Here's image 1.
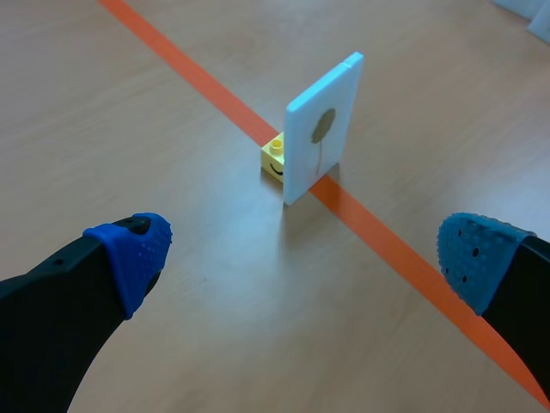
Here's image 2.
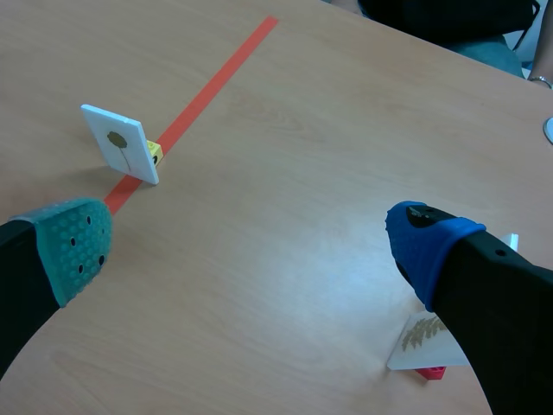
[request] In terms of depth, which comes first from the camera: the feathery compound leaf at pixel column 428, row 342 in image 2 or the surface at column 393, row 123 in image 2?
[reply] the feathery compound leaf at pixel column 428, row 342 in image 2
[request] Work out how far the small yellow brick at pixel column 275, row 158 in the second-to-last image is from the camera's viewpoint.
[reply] around 8.6in
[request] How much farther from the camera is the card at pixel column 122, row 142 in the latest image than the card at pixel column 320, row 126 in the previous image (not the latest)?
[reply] 5.2in
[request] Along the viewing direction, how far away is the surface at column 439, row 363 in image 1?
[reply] around 7.0in
